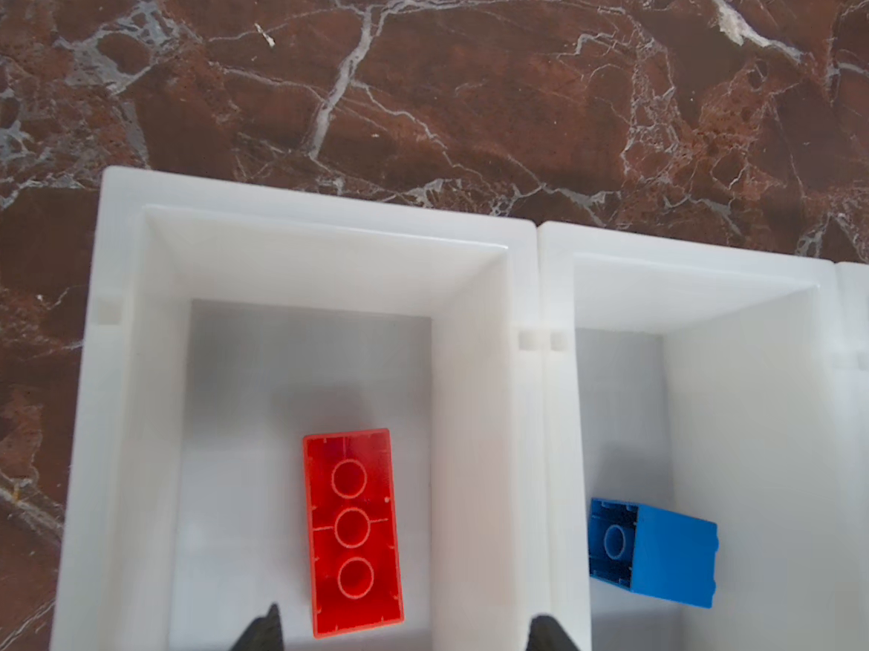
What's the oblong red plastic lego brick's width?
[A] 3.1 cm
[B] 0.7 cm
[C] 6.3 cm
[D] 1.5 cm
[A] 3.1 cm
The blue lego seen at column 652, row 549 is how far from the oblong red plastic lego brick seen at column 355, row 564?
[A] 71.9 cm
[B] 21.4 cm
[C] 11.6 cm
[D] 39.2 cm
[C] 11.6 cm
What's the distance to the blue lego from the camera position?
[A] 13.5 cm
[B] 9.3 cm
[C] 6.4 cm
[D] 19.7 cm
[D] 19.7 cm
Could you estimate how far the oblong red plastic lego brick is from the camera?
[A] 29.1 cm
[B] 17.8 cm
[B] 17.8 cm
